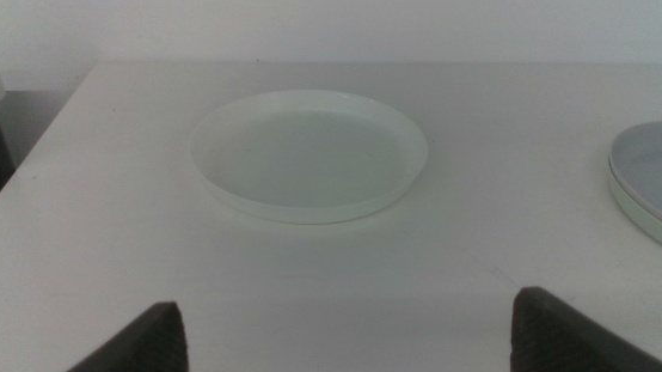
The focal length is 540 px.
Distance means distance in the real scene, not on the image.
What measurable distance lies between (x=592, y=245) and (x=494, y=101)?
0.22 meters

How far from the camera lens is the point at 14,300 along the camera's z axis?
0.30 m

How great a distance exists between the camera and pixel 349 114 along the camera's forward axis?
495 mm

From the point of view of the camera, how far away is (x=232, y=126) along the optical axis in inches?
18.39

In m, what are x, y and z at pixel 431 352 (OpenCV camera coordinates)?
(0.053, 0.088, 0.284)

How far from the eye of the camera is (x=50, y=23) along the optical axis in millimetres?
573

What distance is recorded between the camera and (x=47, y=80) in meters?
0.61

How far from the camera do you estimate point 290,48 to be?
0.60 meters

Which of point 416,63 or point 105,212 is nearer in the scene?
point 105,212

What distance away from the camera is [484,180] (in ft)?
1.38

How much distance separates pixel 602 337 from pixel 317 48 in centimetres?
55.0

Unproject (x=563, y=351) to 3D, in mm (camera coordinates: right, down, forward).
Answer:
(41, 29, 95)

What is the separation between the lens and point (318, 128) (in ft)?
1.56

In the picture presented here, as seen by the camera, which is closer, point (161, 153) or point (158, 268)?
point (158, 268)

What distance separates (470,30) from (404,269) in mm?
371

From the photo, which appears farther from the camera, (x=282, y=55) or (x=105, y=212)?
(x=282, y=55)

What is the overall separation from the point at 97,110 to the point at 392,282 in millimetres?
332
